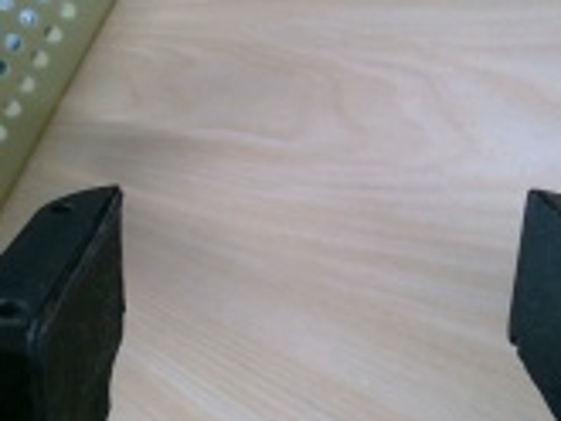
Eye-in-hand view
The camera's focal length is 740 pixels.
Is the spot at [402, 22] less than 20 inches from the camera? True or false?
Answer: true
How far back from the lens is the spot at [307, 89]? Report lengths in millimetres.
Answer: roughly 255 millimetres
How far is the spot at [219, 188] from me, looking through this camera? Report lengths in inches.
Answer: roughly 10.5 inches
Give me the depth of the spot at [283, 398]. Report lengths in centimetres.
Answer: roughly 20.6 centimetres
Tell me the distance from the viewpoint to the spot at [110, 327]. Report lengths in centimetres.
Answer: roughly 9.0 centimetres
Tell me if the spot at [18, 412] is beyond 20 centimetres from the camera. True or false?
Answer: false
